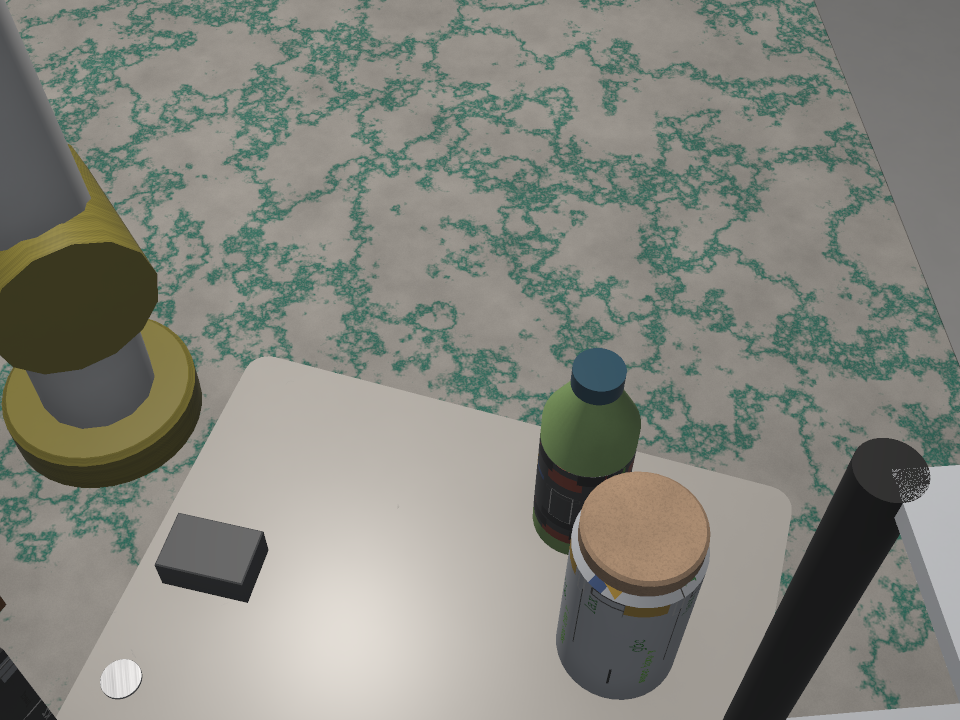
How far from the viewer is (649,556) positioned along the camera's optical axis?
0.579 meters

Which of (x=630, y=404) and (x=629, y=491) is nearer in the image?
(x=629, y=491)

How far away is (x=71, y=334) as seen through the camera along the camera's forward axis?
66.5cm

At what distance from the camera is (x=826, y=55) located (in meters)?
1.064

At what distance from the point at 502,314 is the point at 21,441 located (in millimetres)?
348

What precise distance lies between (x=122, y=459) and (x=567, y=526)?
0.956 ft

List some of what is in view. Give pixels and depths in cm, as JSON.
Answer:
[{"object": "jar", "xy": [631, 583], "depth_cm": 57.1}, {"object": "bottle", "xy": [582, 442], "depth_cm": 65.1}]

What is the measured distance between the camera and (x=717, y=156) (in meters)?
0.979

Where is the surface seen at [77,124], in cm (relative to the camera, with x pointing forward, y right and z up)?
(99.4, -34.6, 20.2)

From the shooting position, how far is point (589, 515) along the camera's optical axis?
593mm

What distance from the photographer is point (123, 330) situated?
2.252 ft

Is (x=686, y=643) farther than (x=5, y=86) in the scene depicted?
Yes

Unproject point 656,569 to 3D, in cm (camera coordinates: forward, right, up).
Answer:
(57.4, 8.8, -10.4)

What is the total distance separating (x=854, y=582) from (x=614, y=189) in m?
0.636

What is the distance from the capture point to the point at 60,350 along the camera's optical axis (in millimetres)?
669

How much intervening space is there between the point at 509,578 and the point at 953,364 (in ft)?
1.221

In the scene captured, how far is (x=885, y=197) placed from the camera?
95.2cm

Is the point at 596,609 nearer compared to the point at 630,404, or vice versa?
the point at 596,609
